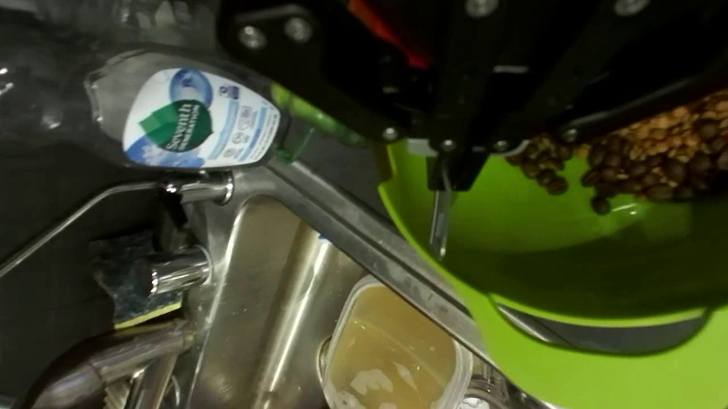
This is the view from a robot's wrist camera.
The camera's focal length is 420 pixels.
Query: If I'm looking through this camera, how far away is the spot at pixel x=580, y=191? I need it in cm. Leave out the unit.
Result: 23.9
